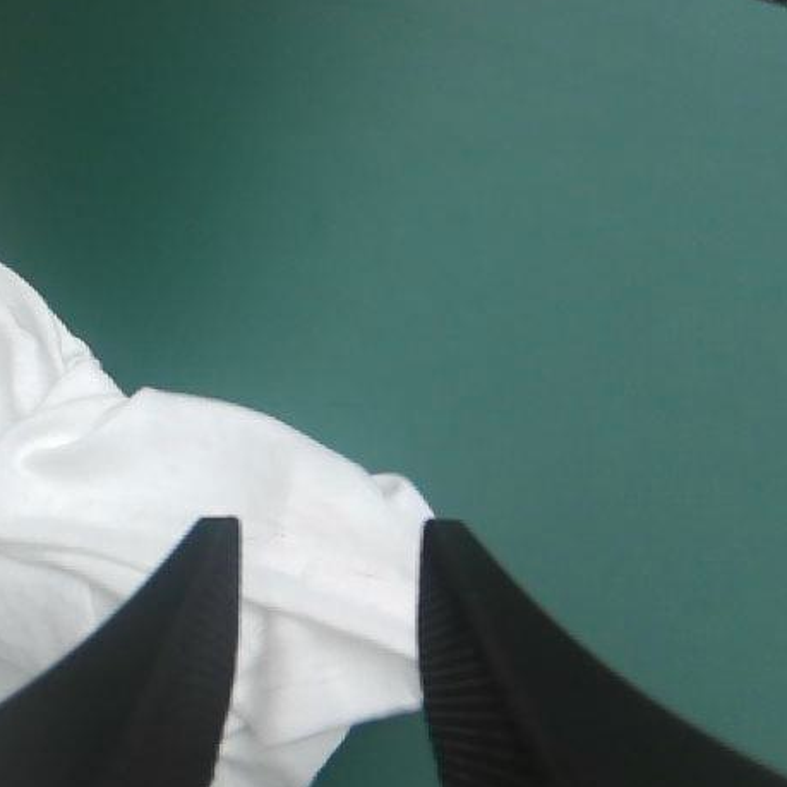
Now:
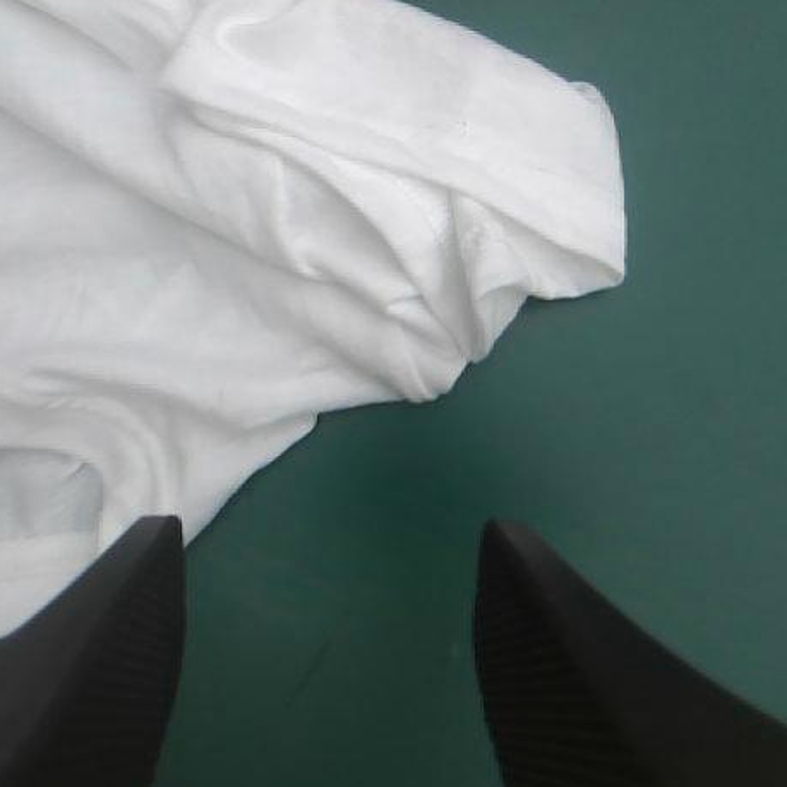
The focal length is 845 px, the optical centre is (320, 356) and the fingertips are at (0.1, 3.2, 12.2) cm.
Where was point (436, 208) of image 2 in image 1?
[255, 629]
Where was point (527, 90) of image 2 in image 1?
[347, 492]
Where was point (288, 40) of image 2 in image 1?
[99, 459]
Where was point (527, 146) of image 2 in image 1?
[349, 551]
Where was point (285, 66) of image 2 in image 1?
[94, 485]
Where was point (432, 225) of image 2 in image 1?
[252, 648]
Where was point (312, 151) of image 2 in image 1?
[121, 573]
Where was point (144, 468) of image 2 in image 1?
out of view
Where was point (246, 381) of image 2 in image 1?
out of view
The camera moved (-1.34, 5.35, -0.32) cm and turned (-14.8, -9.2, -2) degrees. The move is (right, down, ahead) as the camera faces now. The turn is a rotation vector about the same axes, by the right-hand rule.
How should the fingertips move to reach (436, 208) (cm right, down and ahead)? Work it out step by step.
In image 1: (255, 629)
Lens distortion: small
Without the rotation = (255, 629) rotated by (14.8, 9.2, 2) degrees = (386, 401)
Disparity in y = 401 - 208 = 193 px
Pixels from centre = 401 - 356 = 45 px
Depth = (focal length * move down - pixels from centre * move ahead) / disparity = (845 * 5.35 - 45 * (-0.32)) / 193 = (4520.75 - (-14.4)) / 193 = 4535.15 / 193 = 23.5 cm
Right of the camera = (x - centre x) * depth / focal length = (436 - 320) * 23.5 / 845 = 3.2 cm
Down from the camera = (y - centre y) * depth / focal length = (208 - 356) * 23.5 / 845 = -4.1 cm
Offset = (right, down, depth) - fingertips = (3.2, -4.1, 23.5) - (0.1, 3.2, 12.2) = (3.1, -7.3, 11.3) cm
If I closed now, would that point be between the fingertips? no
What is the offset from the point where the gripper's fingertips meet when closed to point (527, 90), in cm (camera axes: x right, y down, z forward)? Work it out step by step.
In image 1: (347, 492)
Lens distortion: small
Without the rotation = (347, 492) rotated by (14.8, 9.2, 2) degrees = (484, 276)
Disparity in y = 276 - 90 = 186 px
Pixels from centre = 276 - 356 = -80 px
Depth = (focal length * move down - pixels from centre * move ahead) / disparity = (845 * 5.35 - (-80) * (-0.32)) / 186 = (4520.75 - 25.6) / 186 = 4495.15 / 186 = 24.2 cm
Right of the camera = (x - centre x) * depth / focal length = (527 - 320) * 24.2 / 845 = 5.9 cm
Down from the camera = (y - centre y) * depth / focal length = (90 - 356) * 24.2 / 845 = -7.6 cm
Offset = (right, down, depth) - fingertips = (5.9, -7.6, 24.2) - (0.1, 3.2, 12.2) = (5.8, -10.8, 12.0) cm
If I closed now, would that point be between the fingertips? no
